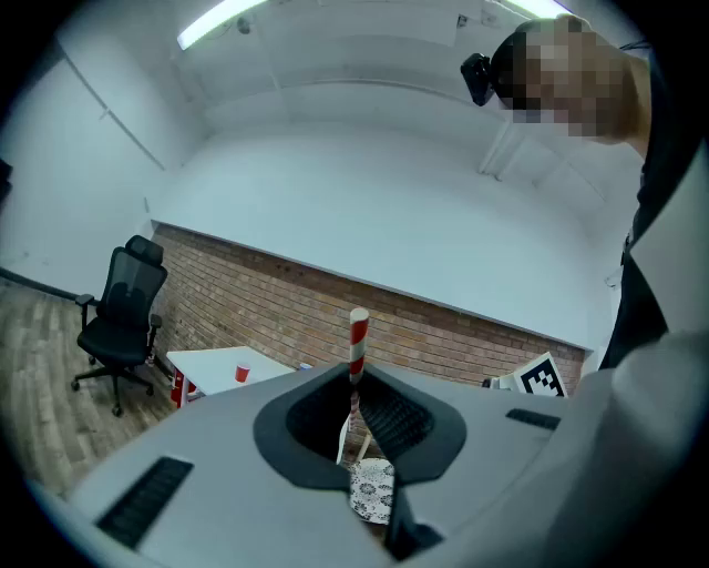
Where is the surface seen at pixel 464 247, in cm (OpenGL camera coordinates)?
(77.4, 23.6, -104.5)

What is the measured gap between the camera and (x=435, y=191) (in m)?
1.175

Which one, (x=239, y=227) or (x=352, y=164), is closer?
(x=239, y=227)

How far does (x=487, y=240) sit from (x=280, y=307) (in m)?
1.622

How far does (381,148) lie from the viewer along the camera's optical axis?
132.7 cm

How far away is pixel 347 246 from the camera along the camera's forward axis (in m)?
1.076

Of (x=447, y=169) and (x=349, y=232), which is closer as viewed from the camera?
(x=349, y=232)

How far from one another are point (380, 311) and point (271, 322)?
770 mm

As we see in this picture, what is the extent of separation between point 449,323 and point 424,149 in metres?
1.612

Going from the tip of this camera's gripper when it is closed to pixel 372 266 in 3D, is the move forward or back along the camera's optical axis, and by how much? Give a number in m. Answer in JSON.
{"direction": "forward", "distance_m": 0.926}

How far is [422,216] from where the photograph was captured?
1.114 meters

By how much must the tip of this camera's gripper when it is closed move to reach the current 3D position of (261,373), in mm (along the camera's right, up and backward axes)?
(-510, -446, -666)

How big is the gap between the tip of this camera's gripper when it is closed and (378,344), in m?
1.016

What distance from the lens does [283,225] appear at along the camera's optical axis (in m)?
1.145

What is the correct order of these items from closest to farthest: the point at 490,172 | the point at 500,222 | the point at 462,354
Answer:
the point at 462,354
the point at 500,222
the point at 490,172

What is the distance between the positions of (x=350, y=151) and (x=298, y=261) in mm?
1153

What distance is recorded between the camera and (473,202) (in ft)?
3.766

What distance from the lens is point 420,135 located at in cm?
138.0

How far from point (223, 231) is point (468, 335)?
208.9cm

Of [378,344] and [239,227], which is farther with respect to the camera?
[239,227]

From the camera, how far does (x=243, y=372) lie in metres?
0.608

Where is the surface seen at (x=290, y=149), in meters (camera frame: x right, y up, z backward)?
(-0.655, 1.359, -1.398)

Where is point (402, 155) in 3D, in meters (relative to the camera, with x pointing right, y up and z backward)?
(0.439, 1.148, -1.291)

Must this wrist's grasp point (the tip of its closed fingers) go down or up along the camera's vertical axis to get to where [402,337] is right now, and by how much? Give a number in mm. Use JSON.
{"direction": "down", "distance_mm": 321}

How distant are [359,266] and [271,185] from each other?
108.4 centimetres

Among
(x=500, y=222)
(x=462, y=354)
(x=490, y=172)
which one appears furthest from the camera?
(x=490, y=172)

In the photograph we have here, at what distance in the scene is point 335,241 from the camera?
1.089 metres
